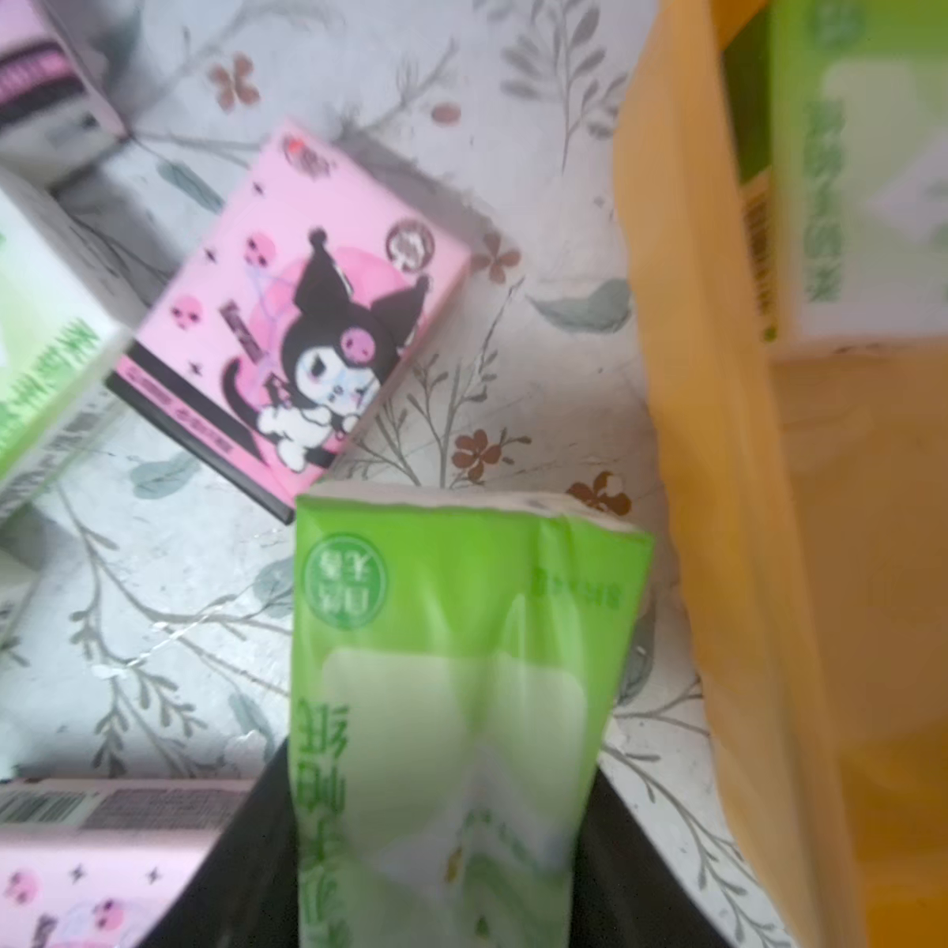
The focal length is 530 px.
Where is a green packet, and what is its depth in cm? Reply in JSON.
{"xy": [464, 603], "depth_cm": 6.9}
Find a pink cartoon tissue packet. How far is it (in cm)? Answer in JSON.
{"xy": [286, 324], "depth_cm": 11.8}
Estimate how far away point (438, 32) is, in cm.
14.3
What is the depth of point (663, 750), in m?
0.148
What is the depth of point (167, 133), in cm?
14.5
